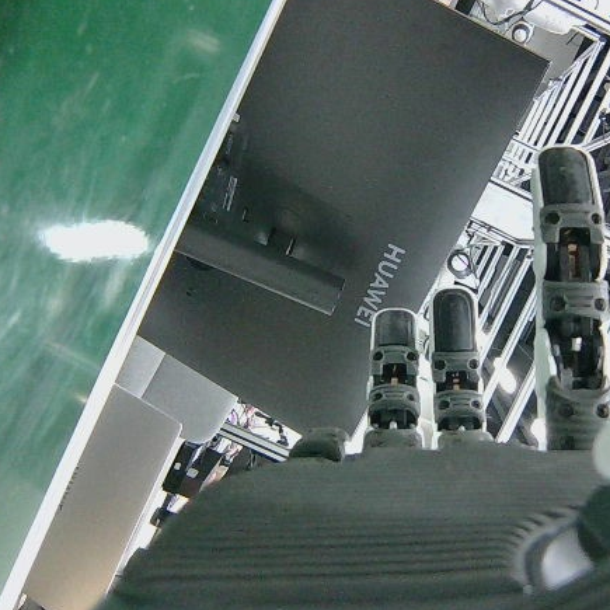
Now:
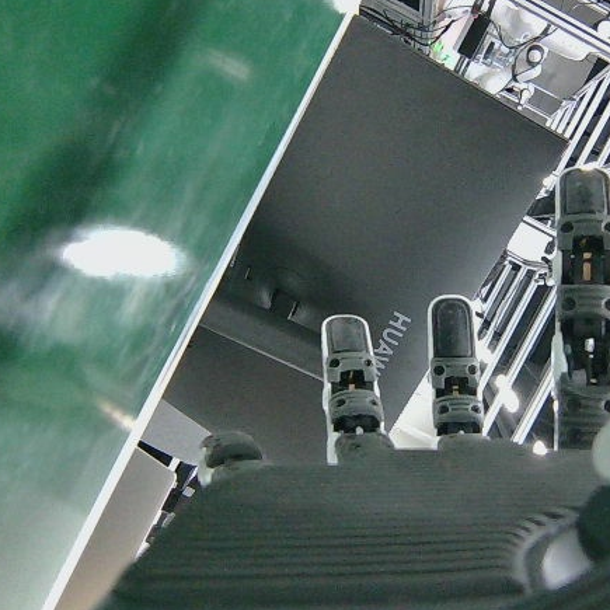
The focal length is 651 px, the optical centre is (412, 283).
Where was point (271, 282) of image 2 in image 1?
[268, 222]
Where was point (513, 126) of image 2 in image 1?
[498, 49]
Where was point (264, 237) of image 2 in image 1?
[259, 177]
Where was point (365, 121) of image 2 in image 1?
[354, 52]
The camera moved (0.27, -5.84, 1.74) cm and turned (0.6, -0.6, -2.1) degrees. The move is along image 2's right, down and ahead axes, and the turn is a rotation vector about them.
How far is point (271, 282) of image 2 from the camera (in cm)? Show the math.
Same point in image 1: (268, 222)
Lens distortion: small
Without the rotation = (268, 222) rotated by (-0.6, 0.6, 2.1) degrees = (277, 224)
Shift in y = 224 - 282 = -58 px
Pixels from centre = 224 - 283 = -59 px
Depth = (focal length * move down - pixels from centre * move ahead) / shift = (651 * (-5.84) - (-59) * 1.74) / (-58) = (-3801.84 - (-102.66)) / (-58) = -3699.18 / (-58) = 63.8 cm
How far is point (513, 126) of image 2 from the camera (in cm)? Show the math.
Same point in image 1: (498, 49)
Lens distortion: small
Without the rotation = (498, 49) rotated by (-0.6, 0.6, 2.1) degrees = (513, 60)
Shift in y = 60 - 126 = -66 px
Pixels from centre = 60 - 283 = -223 px
Depth = (focal length * move down - pixels from centre * move ahead) / shift = (651 * (-5.84) - (-223) * 1.74) / (-66) = (-3801.84 - (-388.02)) / (-66) = -3413.82 / (-66) = 51.7 cm
